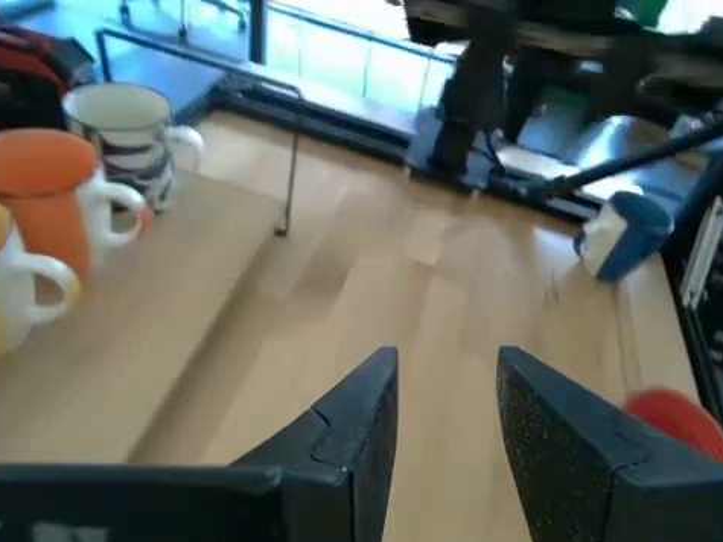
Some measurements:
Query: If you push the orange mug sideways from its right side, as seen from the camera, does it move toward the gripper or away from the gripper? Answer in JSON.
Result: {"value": "away from the gripper"}
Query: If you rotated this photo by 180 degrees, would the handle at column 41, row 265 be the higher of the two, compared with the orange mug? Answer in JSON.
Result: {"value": "yes"}
